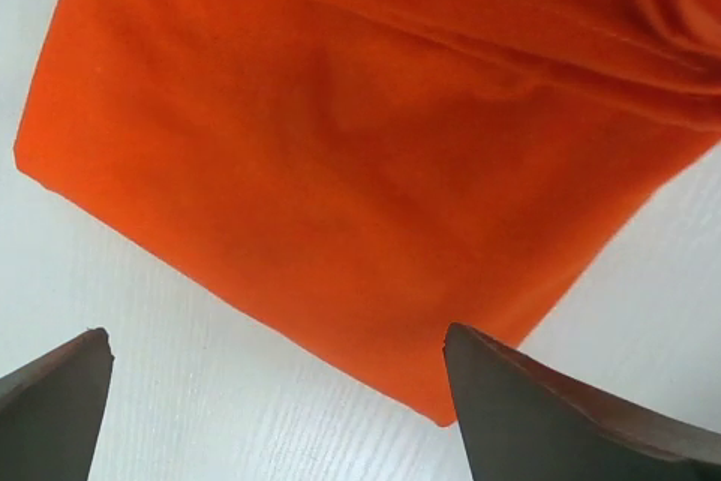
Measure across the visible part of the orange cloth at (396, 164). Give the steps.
Real size ≈ 23.7 cm
Opposite edges: (18, 164), (688, 164)
Size in the image = 688 - 18 = 670 px
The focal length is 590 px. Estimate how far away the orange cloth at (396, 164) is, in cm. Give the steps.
Depth = focal length × real size / size in the image = 590 × 23.7 / 670 = 20.9 cm
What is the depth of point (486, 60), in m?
0.178
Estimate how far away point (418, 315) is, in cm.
20.6
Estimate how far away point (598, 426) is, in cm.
8.3
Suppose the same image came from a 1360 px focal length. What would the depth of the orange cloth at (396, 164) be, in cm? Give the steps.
Depth = focal length × real size / size in the image = 1360 × 23.7 / 670 = 48.1 cm
